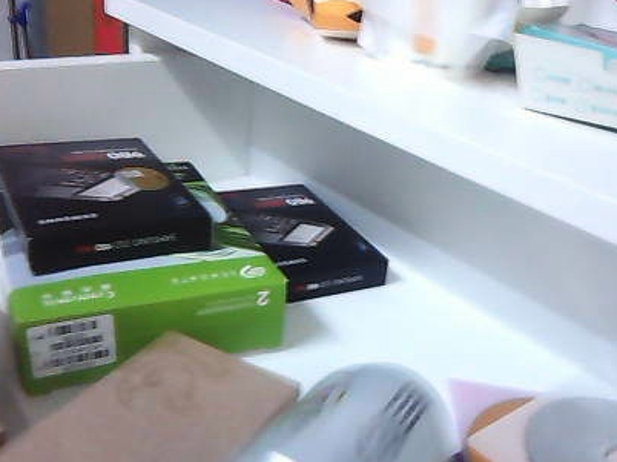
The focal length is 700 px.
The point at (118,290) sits thirty-eight centimetres from the camera.
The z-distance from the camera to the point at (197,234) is forty-three centimetres.
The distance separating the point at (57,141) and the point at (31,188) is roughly eleven centimetres.
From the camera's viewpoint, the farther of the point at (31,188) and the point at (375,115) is the point at (31,188).
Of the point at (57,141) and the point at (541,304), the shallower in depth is the point at (541,304).
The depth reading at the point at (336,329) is forty-five centimetres.
